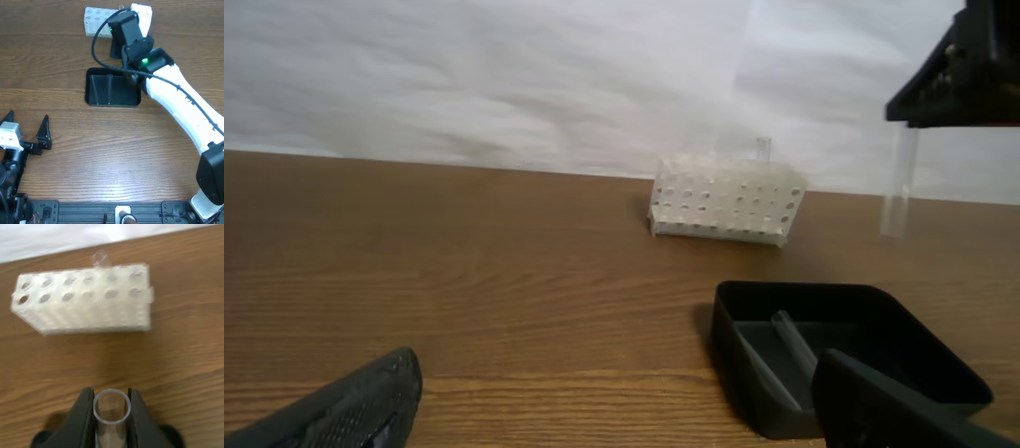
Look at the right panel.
fingertip approach offset of the tray tube at (795, 342) (metres) ... 0.21
end effector lateral offset to the tray tube at (795, 342) (metres; use signs: + is right) ... +0.15
